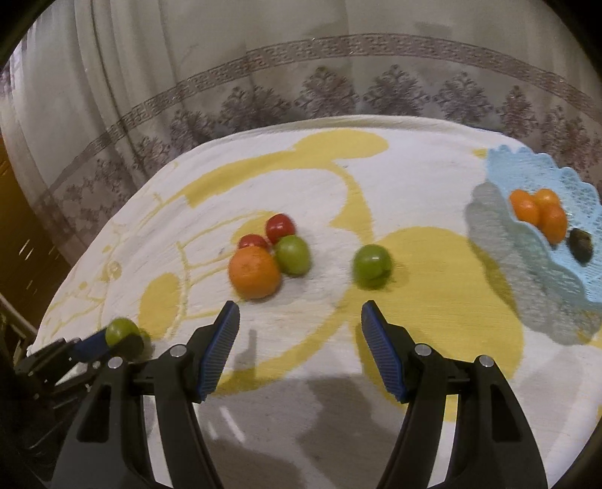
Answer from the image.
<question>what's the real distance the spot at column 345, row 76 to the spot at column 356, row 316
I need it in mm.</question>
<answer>465 millimetres</answer>
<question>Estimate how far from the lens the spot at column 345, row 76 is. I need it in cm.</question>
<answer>37.7 centimetres</answer>
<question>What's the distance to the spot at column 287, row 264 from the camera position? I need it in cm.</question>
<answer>17.4 centimetres</answer>
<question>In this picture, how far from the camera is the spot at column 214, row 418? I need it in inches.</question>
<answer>4.5 inches</answer>
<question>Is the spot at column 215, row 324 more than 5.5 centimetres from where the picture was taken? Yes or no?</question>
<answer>yes</answer>
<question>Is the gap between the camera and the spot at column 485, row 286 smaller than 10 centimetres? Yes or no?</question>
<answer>no</answer>
